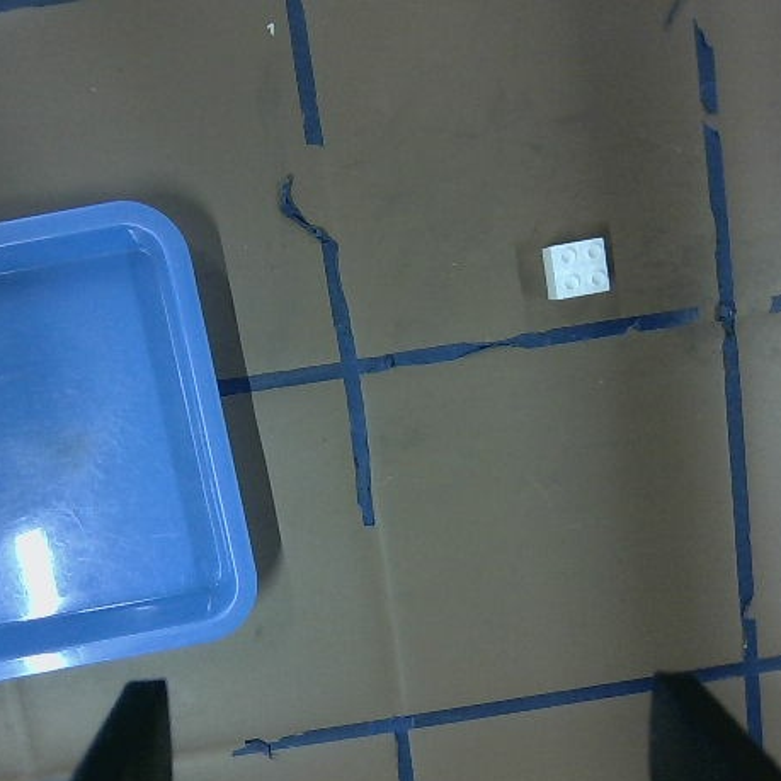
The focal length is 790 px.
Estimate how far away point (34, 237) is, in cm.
44.2
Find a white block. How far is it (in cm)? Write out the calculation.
Position in the image: (575, 267)
Edge pixels: (544, 274), (606, 263)
Apparent size = √((606 − 544)² + (274 − 263)²) = 63 px
Actual size ≈ 3.6 cm
Depth = focal length × actual size ÷ apparent size = 790 × 3.6 ÷ 63 = 45.1 cm
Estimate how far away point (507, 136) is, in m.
0.471
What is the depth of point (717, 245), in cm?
48.5
